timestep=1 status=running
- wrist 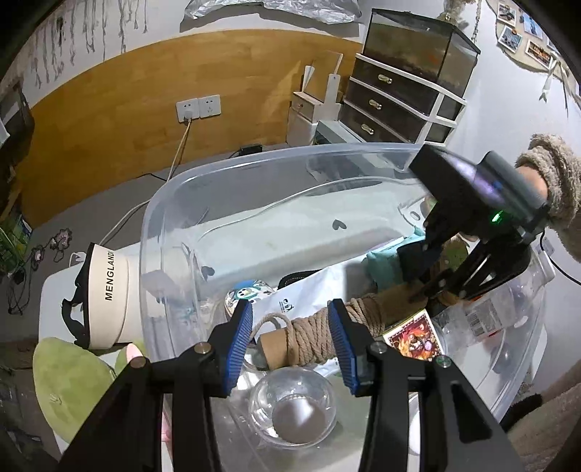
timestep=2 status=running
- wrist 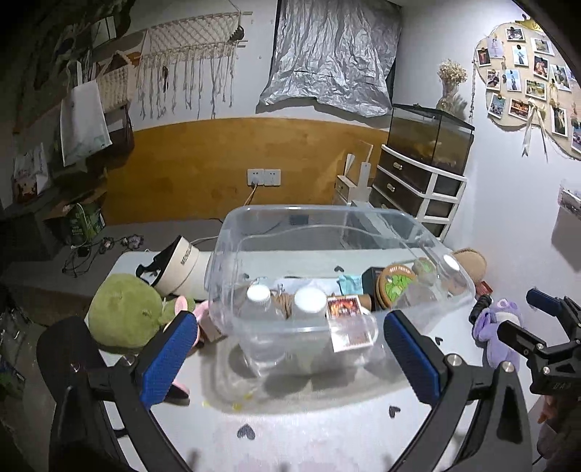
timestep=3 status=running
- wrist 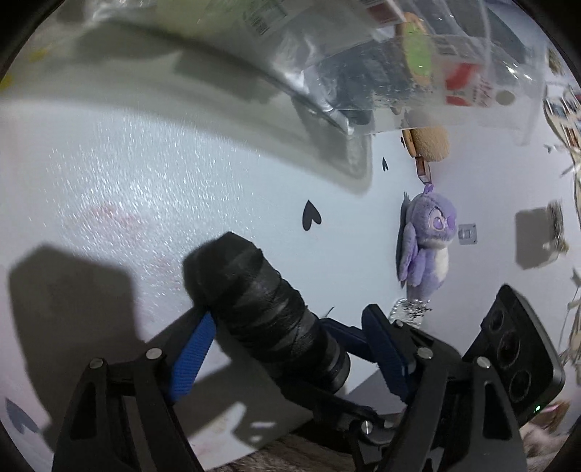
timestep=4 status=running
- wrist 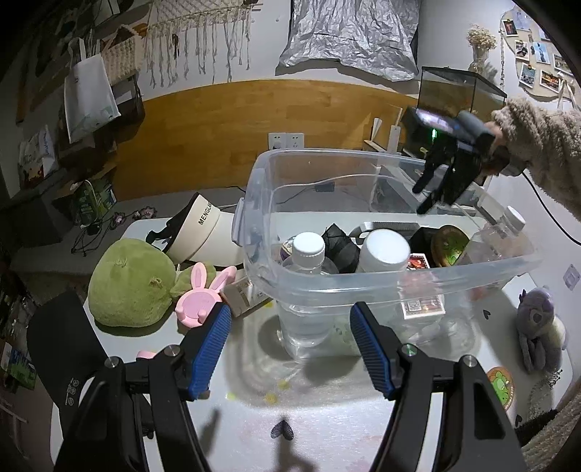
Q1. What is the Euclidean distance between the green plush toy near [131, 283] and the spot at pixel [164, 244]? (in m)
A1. 0.210 m

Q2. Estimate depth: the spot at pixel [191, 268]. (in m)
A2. 0.375 m

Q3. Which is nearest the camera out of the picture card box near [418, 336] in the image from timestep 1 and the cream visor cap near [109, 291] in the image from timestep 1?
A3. The picture card box

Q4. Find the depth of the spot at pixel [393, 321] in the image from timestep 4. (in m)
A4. 0.207 m

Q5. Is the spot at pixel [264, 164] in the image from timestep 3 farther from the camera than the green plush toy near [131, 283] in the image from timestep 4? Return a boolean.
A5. False

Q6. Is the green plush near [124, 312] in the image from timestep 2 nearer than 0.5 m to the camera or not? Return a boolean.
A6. True

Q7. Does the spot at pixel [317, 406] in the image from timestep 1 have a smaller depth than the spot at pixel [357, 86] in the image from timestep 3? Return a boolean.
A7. True

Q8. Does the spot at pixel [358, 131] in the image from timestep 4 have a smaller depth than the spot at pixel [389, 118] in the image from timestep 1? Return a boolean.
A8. False

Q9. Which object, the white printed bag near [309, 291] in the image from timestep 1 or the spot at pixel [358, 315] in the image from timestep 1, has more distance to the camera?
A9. The white printed bag near [309, 291] in the image from timestep 1

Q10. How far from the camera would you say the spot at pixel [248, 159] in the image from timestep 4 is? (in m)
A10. 1.006 m

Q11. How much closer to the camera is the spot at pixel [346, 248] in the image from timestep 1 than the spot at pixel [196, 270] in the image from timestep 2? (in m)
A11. 0.079 m

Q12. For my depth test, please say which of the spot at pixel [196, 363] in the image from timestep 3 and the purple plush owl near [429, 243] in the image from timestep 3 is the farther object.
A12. The purple plush owl near [429, 243] in the image from timestep 3

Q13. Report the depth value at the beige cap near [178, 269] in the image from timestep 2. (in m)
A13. 0.432 m

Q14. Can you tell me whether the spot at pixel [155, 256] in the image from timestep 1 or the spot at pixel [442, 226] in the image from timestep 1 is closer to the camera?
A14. The spot at pixel [155, 256] in the image from timestep 1

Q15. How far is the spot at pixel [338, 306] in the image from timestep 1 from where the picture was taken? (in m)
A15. 0.112 m

